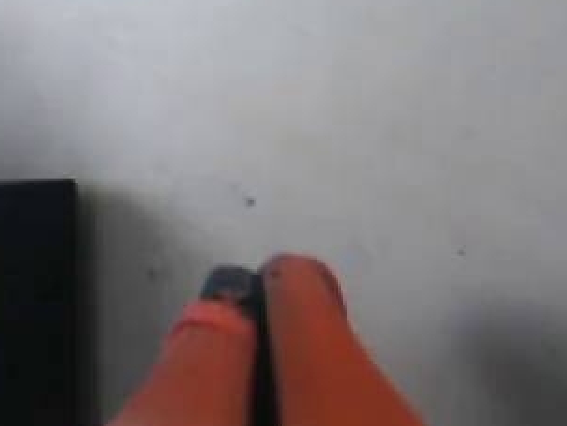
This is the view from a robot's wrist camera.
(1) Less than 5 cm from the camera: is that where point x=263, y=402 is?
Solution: no
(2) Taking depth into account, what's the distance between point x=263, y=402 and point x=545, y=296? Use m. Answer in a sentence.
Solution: Point x=263, y=402 and point x=545, y=296 sit about 0.055 m from each other.
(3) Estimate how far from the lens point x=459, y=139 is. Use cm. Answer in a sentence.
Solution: Point x=459, y=139 is at a depth of 14.2 cm.
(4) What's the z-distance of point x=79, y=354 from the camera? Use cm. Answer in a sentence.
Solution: The depth of point x=79, y=354 is 17.2 cm.
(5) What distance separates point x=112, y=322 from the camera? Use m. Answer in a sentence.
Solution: Measured from the camera, point x=112, y=322 is 0.170 m away.
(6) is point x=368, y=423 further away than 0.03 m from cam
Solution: yes
